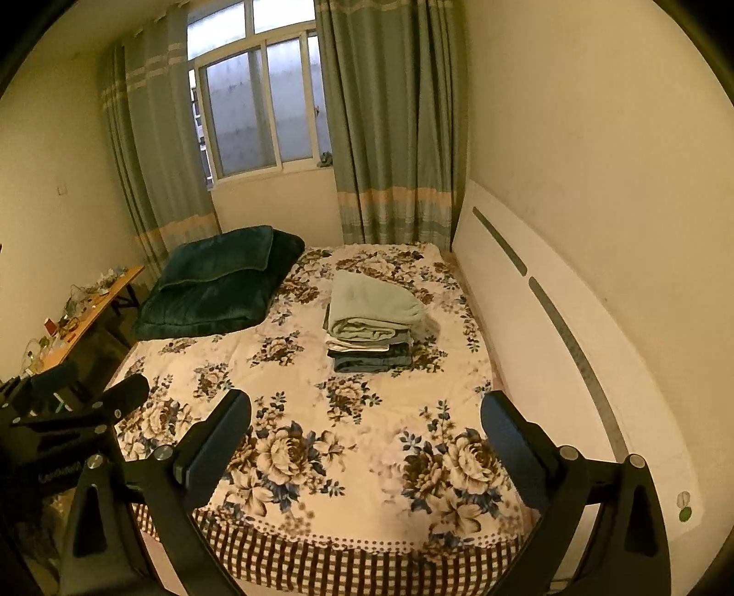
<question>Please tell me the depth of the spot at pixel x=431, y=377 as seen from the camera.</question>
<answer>The estimated depth of the spot at pixel x=431, y=377 from the camera is 102.2 cm.</answer>
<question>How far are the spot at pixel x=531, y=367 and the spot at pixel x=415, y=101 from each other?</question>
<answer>Going straight from the spot at pixel x=531, y=367 to the spot at pixel x=415, y=101 covers 159.7 cm.</answer>
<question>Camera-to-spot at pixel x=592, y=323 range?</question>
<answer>The camera is separated from the spot at pixel x=592, y=323 by 56.4 cm.</answer>
